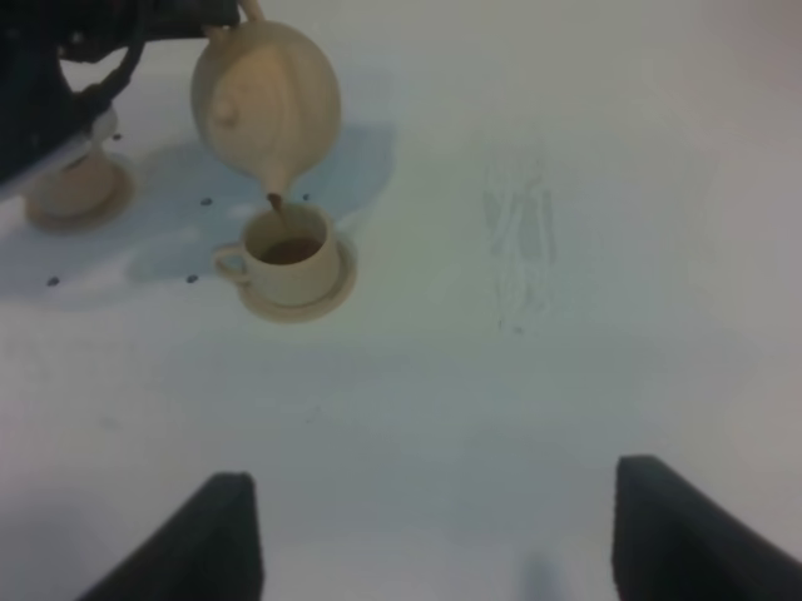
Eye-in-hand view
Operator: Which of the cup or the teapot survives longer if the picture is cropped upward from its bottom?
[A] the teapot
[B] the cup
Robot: [A]
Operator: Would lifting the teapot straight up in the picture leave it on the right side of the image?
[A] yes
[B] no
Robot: [B]
